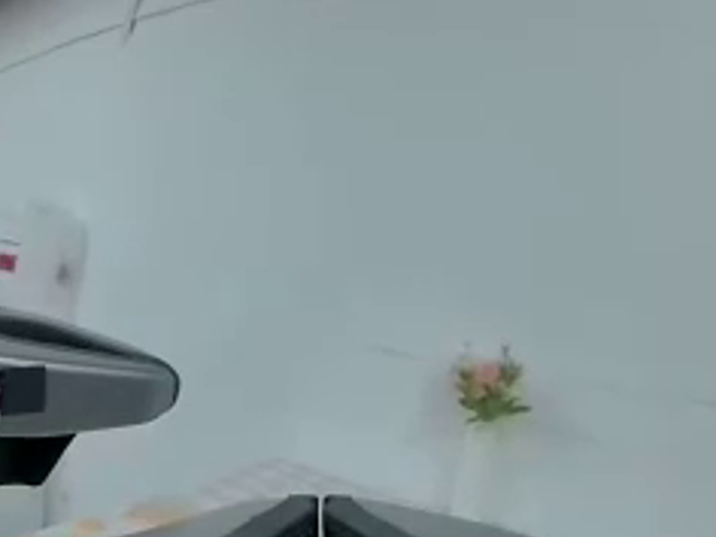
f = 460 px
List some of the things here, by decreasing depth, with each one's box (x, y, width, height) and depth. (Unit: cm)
- white vase: [449, 422, 52, 100]; 80.1 cm
- flower bouquet: [452, 346, 79, 79]; 76.4 cm

